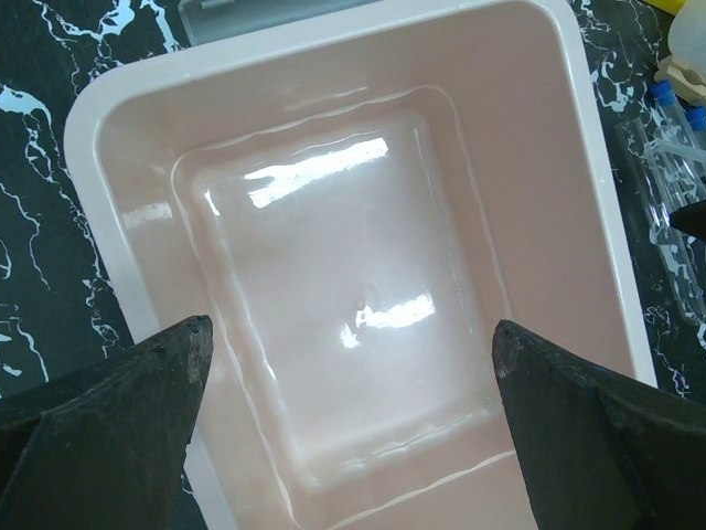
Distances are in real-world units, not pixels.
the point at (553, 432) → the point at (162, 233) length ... 19.1 centimetres
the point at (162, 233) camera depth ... 22.8 centimetres
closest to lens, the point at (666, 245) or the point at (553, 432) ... The point at (553, 432)
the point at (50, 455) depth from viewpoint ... 7.1 centimetres
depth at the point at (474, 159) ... 30.0 centimetres
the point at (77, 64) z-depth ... 29.8 centimetres
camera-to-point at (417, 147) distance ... 33.5 centimetres
